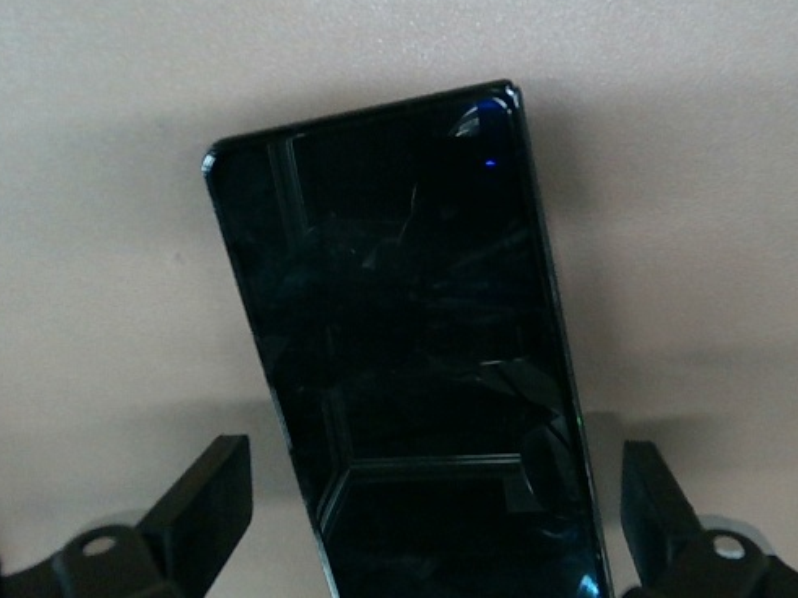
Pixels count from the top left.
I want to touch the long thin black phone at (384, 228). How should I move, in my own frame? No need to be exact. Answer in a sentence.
Head 1 centimeter left, 6 centimeters up and 3 centimeters back.
